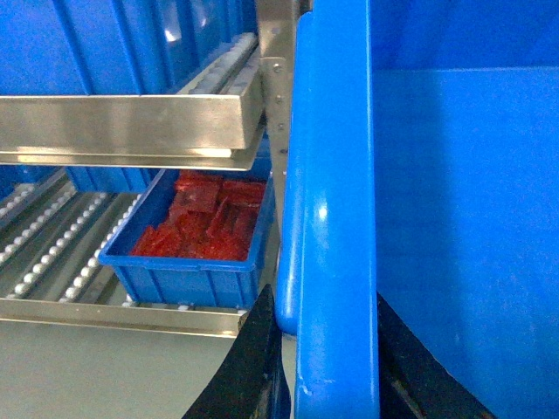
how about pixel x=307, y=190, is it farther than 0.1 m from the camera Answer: no
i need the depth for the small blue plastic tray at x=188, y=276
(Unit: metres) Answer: Its depth is about 0.806 m.
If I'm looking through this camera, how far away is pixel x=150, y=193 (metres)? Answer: Roughly 0.984 m from the viewpoint.
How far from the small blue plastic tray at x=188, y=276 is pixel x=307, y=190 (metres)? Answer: It comes to 0.781 m.
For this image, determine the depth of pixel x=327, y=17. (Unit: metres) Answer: Estimated at 0.090 m.
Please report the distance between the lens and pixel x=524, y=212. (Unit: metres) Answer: Looks like 0.230 m.
